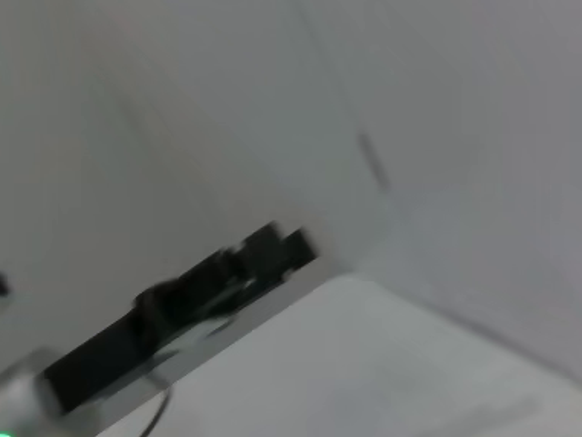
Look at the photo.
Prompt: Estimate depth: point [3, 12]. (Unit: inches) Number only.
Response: 47.3

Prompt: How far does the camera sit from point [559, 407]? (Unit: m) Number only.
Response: 0.647

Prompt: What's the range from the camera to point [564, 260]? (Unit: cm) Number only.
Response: 55.9

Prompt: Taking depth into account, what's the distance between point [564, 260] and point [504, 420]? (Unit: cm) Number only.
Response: 16.5

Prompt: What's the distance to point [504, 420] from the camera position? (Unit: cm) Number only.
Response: 67.3

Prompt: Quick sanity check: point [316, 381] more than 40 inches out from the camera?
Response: no

